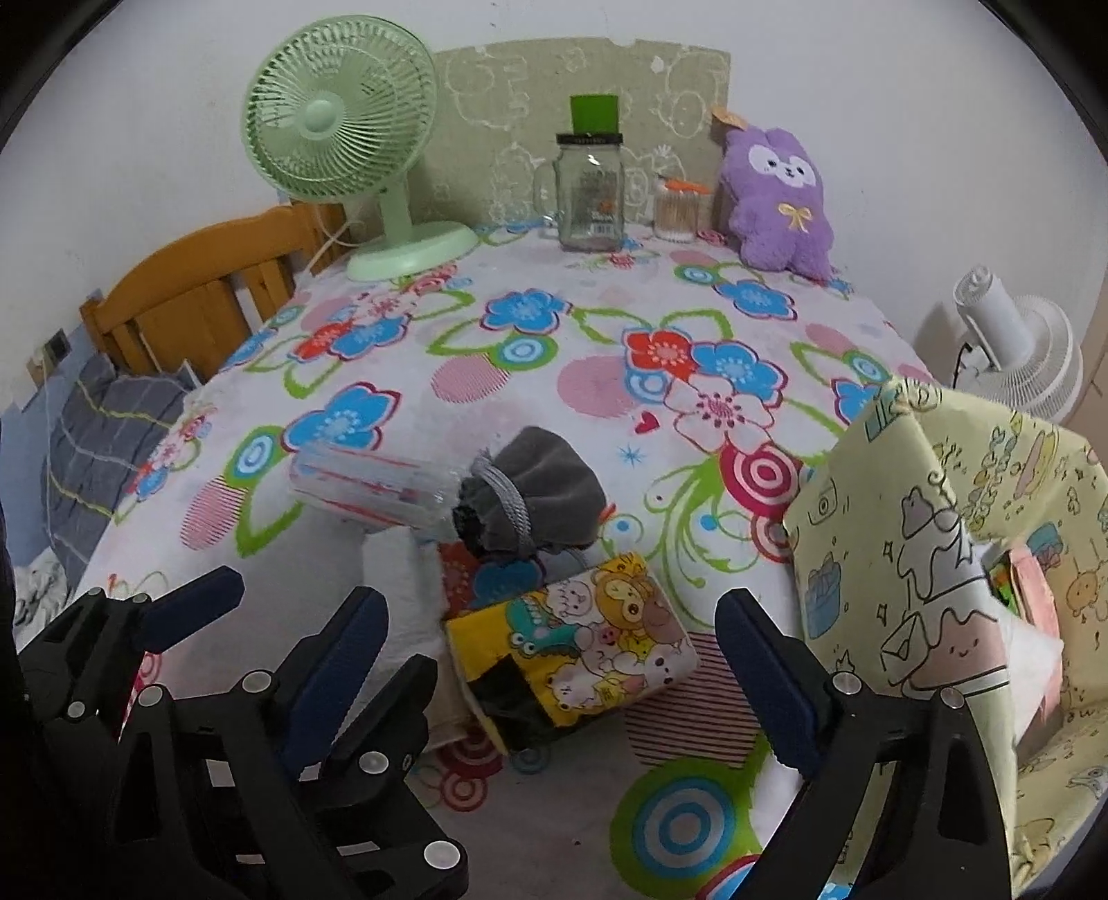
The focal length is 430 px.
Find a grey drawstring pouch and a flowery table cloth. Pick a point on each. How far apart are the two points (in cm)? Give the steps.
Grey drawstring pouch: pixel (528, 498), depth ~ 16.1 cm
Flowery table cloth: pixel (694, 376), depth ~ 26.5 cm
Offset in the image plane ~ 12.6 cm
Depth offset = 26.5 - 16.1 = 10.4 cm
Straight-line distance = sqrt(offset in the image plane**2 + depth offset**2) = sqrt(12.6**2 + 10.4**2) = 16.3 cm
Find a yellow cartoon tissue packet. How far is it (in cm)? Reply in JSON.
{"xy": [579, 648], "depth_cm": 13.1}
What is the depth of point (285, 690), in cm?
6.3
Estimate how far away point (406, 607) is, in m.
0.153
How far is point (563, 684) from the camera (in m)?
0.124
